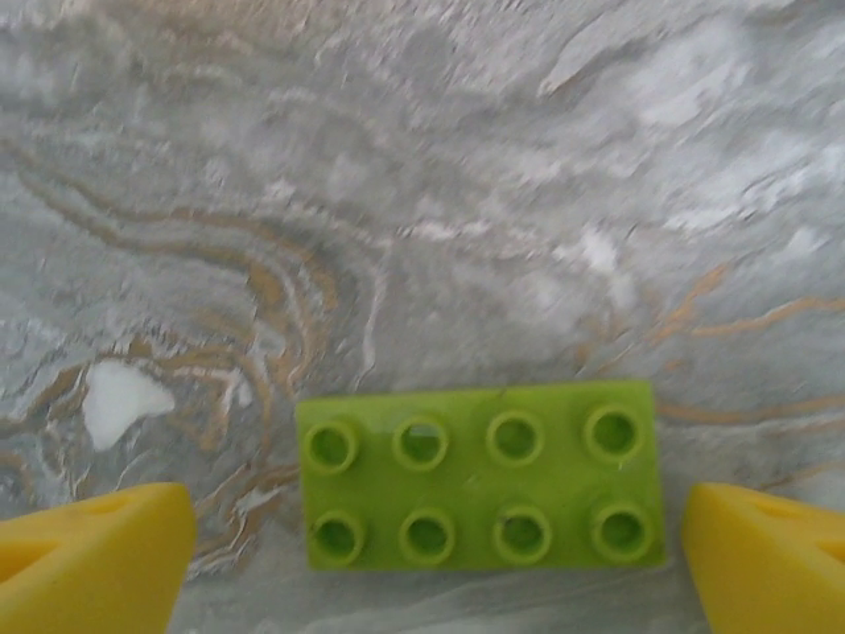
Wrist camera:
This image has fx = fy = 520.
Q: Is the translucent lime-green studded plastic brick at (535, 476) located on the left relative to the gripper in this image? True or false?
A: False
